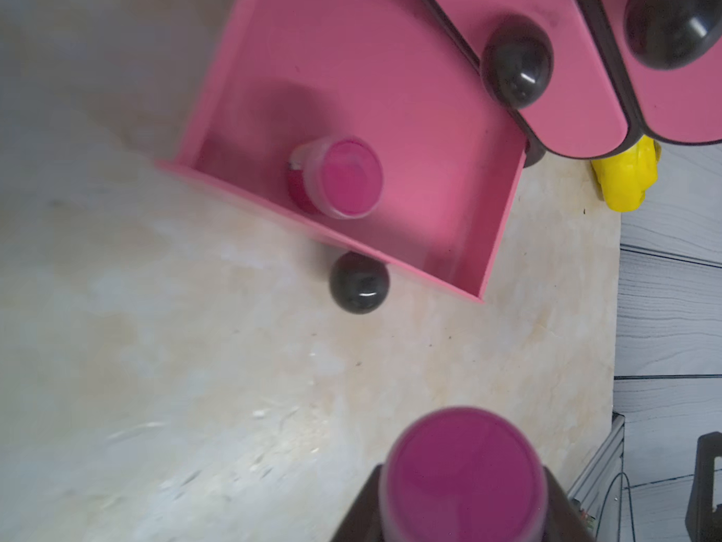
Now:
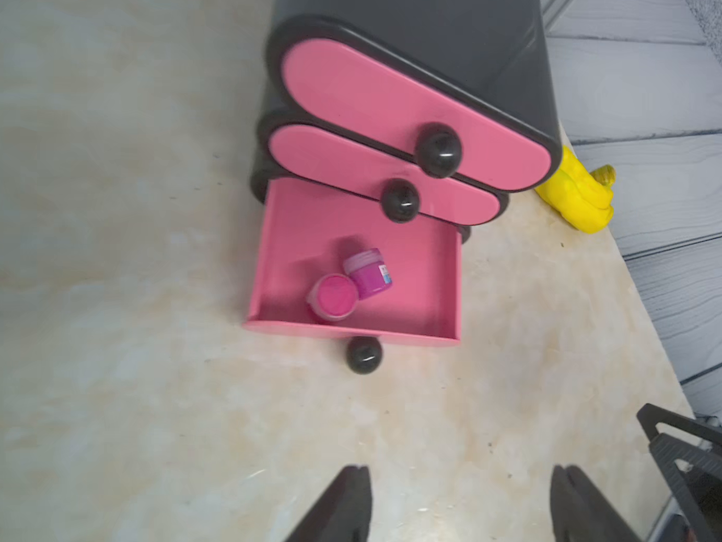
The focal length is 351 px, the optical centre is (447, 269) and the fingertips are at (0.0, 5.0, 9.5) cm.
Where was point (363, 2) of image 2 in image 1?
out of view
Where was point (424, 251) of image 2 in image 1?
[467, 156]
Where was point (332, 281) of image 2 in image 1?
[351, 153]
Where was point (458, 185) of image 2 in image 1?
[602, 96]
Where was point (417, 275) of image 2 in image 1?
[449, 187]
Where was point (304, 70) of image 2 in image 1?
out of view
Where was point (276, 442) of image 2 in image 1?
[179, 382]
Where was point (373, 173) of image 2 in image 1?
out of view
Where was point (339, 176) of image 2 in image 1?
out of view
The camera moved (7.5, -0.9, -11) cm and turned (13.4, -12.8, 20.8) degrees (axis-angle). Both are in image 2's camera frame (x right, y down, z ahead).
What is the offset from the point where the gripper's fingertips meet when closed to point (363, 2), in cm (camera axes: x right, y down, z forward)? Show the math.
Same point in image 1: out of view, so can't triangulate
Depth by eye ≈ 17.2 cm
Right of the camera ≈ -4.1 cm
Down from the camera ≈ -12.3 cm
From the fingertips = (right, down, depth) − fingertips = (-4.1, -12.3, 17.2) − (0.0, 5.0, 9.5) = (-4.1, -17.3, 7.7) cm
Between the fingers? no
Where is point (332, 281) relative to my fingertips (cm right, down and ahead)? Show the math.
Same point in image 1: (351, 153)
Lens distortion: small
With the camera's turn undone = (351, 153) rotated by (-13.4, 12.8, -20.8) degrees = (415, 265)
Shift in x = 415 − 332 = 83 px
Pixels from centre = 415 − 447 = -32 px
Depth = (focal length × move right − pixels from centre × move ahead) ÷ shift = (351 × 7.5 − (-32) × (-11)) ÷ 83 = (2632.5 − 352) ÷ 83 = 2280.5 ÷ 83 = 27.5 cm
Right of the camera = (x − centre x) × depth ÷ focal length = (332 − 447) × 27.5 ÷ 351 = -9.0 cm
Down from the camera = (y − centre y) × depth ÷ focal length = (281 − 269) × 27.5 ÷ 351 = 0.9 cm
From the fingertips = (right, down, depth) − fingertips = (-9.0, 0.9, 27.5) − (0.0, 5.0, 9.5) = (-9.0, -4.1, 18.0) cm
Between the fingers? no
